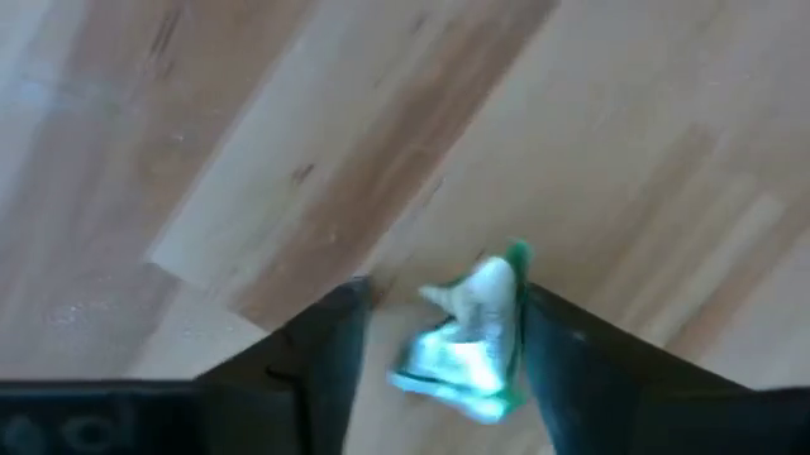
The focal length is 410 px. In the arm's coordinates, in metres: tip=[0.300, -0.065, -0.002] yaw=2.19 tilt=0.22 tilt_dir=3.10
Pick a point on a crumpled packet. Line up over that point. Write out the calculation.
Crumpled packet: pixel (462, 348)
Spot straight below the gripper: (445, 302)
Error right in the image ≈ 0.002 m
Error up in the image ≈ -0.009 m
Image right, in the arm's axes = (cos(yaw), sin(yaw)) = (cos(2.19), sin(2.19)) = (-0.580, 0.814)
Image up, in the arm's axes = (-sin(yaw), cos(yaw)) = (-0.814, -0.580)
Move = error right · image right + error up · image up = 0.002 · (-0.580, 0.814) + (-0.009) · (-0.814, -0.580) = (0.006, 0.007) m
Target = tip + move = (0.300, -0.065) + (0.006, 0.007) = (0.306, -0.058) m
Distance to move = √(0.006² + 0.007²) = 0.009 m
Lined up before the move (within 0.02 m)? 0.009 < 0.02, so yes
